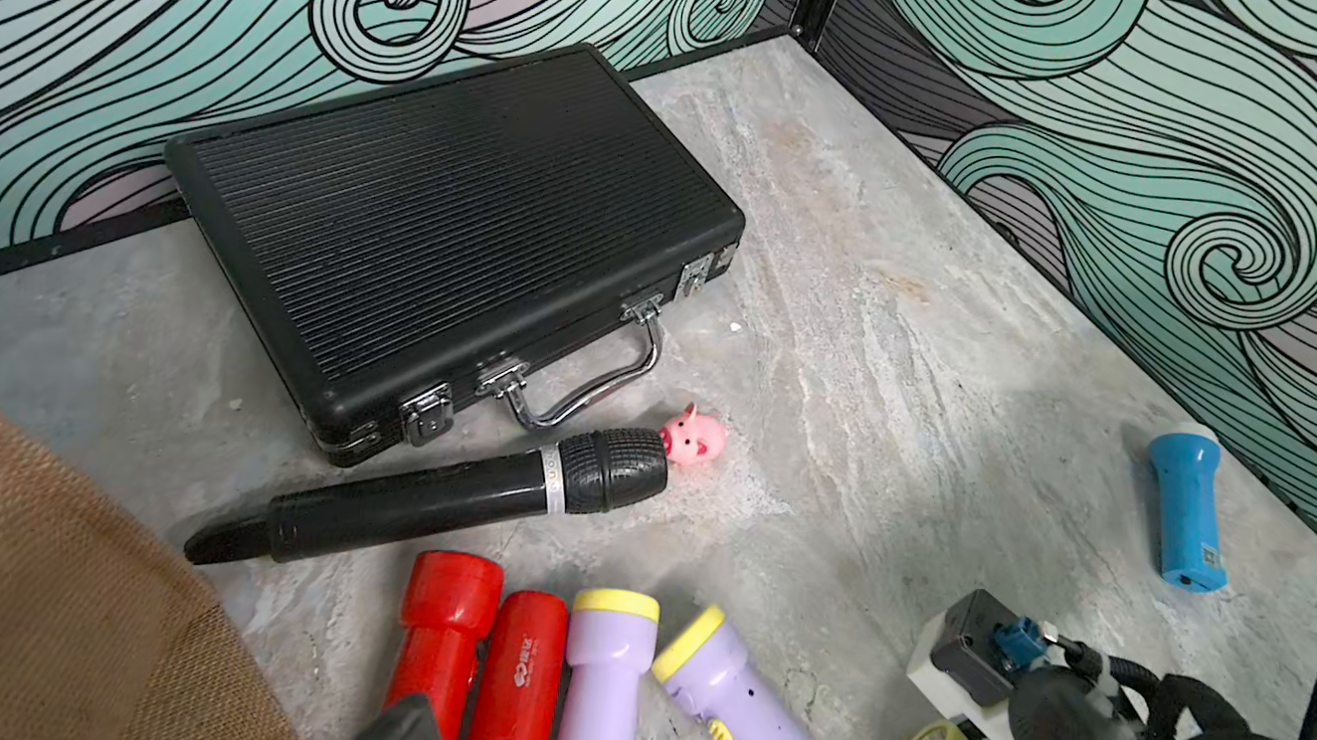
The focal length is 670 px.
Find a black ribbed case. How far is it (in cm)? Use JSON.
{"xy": [439, 229], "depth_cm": 40.1}
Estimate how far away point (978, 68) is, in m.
0.691
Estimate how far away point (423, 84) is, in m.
0.454
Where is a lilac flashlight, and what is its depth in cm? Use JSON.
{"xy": [703, 668], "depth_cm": 33.6}
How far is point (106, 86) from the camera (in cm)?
38.8
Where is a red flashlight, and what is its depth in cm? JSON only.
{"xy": [452, 598], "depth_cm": 32.3}
